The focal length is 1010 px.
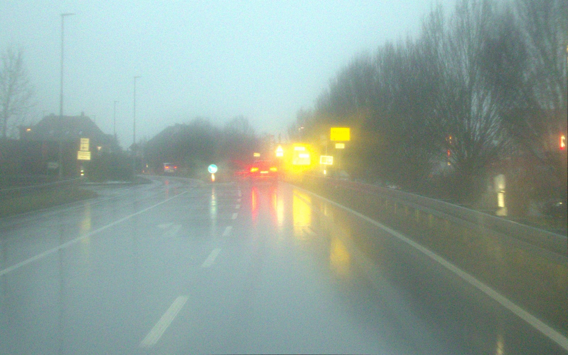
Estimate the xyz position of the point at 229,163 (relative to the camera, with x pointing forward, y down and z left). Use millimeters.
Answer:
(69666, -711, 3632)

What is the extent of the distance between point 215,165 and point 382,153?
2323cm

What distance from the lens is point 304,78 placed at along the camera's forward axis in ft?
159

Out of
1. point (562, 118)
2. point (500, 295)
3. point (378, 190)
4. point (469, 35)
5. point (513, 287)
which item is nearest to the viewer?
point (500, 295)

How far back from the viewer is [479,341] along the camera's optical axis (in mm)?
13587

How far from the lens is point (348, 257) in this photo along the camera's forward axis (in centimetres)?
4844

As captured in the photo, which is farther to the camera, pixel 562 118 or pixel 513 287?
pixel 562 118

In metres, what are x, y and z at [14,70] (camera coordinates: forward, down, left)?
(45.72, -4.64, 12.07)

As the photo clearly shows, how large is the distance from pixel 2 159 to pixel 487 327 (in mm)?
57704

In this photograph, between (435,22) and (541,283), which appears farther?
(435,22)

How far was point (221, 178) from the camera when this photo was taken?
69.6m

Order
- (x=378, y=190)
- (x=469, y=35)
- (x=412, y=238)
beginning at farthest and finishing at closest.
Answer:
1. (x=378, y=190)
2. (x=469, y=35)
3. (x=412, y=238)

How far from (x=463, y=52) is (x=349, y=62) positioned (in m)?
16.1

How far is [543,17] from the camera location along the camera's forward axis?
2116 centimetres

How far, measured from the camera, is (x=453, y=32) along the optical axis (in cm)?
3307

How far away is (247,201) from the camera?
69744 mm

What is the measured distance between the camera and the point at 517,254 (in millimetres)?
15711

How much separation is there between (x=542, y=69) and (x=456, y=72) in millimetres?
11073

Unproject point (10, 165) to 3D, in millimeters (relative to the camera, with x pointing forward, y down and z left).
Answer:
(66691, -533, 17884)

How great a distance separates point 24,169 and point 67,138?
4867 millimetres

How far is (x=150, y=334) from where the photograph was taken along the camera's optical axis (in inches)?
354

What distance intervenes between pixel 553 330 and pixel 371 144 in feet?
129

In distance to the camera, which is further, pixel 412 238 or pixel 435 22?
pixel 435 22
